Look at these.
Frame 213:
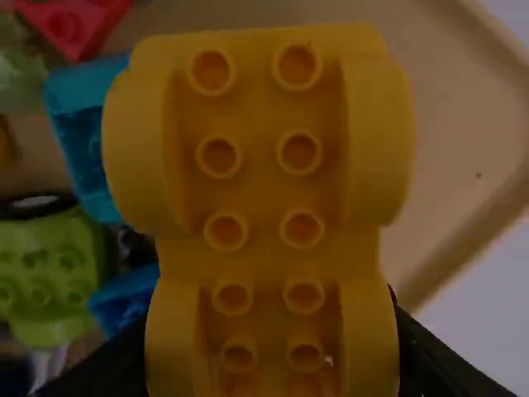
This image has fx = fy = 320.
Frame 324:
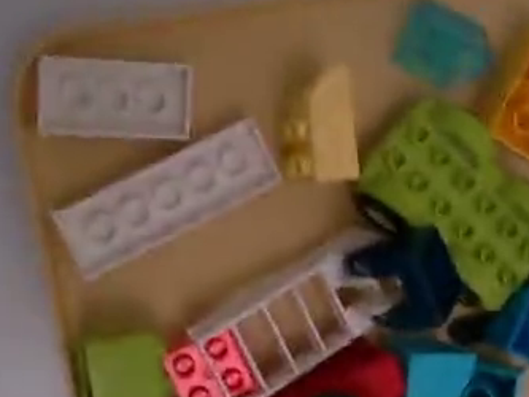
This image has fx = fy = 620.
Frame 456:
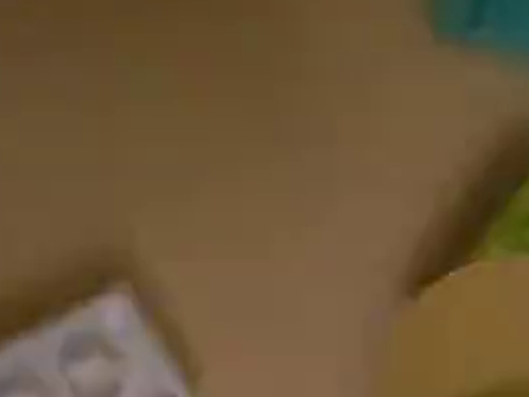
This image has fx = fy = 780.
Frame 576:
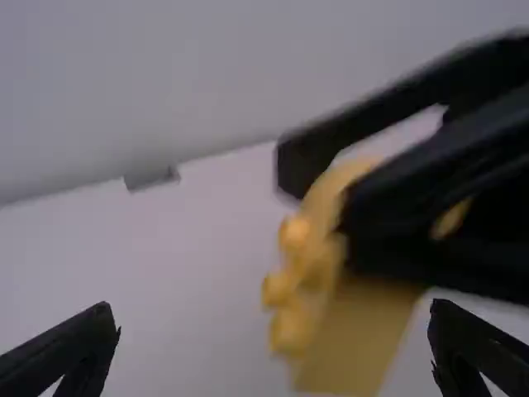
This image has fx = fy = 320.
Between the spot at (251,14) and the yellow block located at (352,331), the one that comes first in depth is the yellow block located at (352,331).
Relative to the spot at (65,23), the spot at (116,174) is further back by 5.0 inches.
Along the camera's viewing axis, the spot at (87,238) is 13.4 inches out.
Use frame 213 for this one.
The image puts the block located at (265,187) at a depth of 2.7 inches.
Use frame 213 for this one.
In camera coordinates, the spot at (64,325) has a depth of 5.4 inches.
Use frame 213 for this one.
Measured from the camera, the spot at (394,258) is 5.8 inches away.
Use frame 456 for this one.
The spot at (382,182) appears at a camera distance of 6.5 inches.
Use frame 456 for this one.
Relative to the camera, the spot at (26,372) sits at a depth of 6.4 inches.
